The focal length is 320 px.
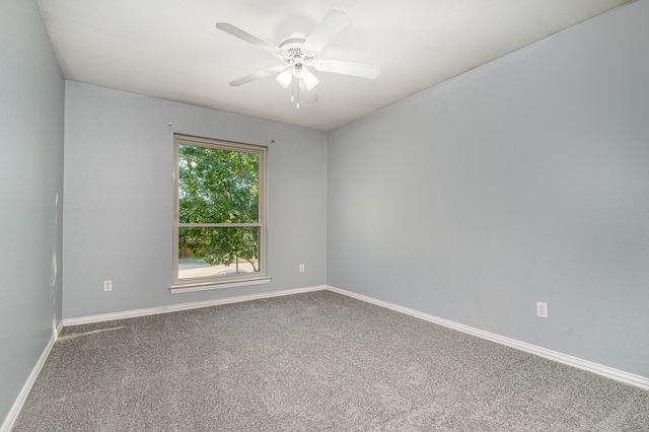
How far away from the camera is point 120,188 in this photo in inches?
137

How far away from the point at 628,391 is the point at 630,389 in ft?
0.14

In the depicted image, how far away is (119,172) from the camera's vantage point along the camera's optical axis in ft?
11.4

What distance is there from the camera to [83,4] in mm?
2111

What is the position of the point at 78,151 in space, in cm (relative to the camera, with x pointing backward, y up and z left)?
(-327, 66, 251)

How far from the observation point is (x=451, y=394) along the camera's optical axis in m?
1.90

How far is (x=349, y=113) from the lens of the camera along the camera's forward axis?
4.19 metres

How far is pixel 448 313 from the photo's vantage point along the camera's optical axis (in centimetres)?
317

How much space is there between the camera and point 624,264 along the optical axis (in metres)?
2.08

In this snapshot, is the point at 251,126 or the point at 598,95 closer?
the point at 598,95

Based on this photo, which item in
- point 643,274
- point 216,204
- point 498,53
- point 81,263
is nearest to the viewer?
point 643,274

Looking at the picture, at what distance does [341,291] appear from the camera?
4.62 m

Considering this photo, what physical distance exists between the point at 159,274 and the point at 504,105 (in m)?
3.90

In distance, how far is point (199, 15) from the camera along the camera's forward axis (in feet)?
7.26

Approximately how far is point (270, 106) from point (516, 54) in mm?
2607

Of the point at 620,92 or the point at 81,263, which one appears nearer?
the point at 620,92

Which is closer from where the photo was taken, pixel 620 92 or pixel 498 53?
pixel 620 92

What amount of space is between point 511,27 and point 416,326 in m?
2.65

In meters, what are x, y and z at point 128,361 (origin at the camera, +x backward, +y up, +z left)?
(-2.37, -1.07, 1.45)

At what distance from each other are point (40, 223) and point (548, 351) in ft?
12.5

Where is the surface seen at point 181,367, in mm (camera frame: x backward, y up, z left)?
(-2266, -1071, 1014)

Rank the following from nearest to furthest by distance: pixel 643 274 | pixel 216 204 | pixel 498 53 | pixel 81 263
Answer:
pixel 643 274
pixel 498 53
pixel 81 263
pixel 216 204

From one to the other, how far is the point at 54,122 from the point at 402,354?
3.44 meters
